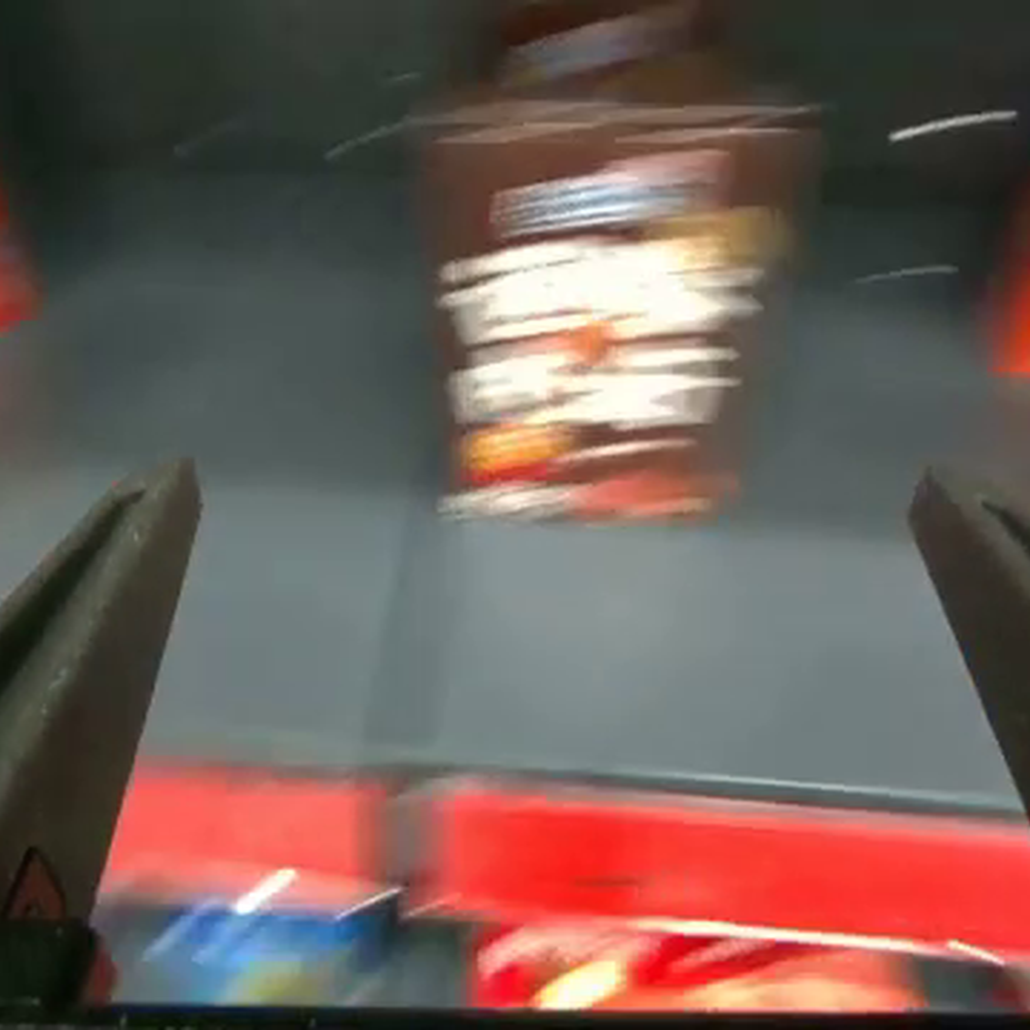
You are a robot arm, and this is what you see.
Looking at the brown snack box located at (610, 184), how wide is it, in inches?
4 inches
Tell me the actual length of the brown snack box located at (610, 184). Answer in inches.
6 inches
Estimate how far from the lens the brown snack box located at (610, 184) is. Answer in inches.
10 inches
